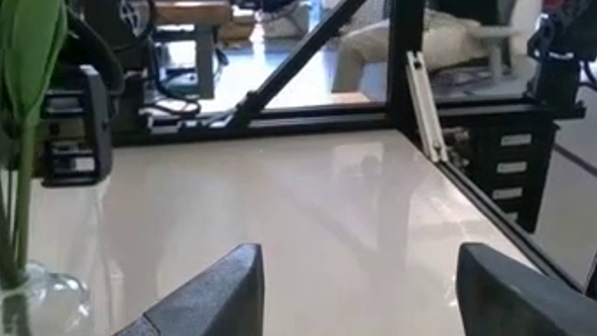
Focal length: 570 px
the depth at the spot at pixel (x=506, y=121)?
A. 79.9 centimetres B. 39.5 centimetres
A

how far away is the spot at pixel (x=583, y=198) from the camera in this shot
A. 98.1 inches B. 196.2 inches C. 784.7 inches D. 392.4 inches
A

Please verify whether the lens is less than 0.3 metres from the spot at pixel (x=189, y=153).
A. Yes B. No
B

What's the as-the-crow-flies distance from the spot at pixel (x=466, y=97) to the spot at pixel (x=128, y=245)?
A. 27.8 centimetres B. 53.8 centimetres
B

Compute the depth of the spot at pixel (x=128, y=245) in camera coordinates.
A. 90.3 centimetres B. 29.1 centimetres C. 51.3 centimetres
C

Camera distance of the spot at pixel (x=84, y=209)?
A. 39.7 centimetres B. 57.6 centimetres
B

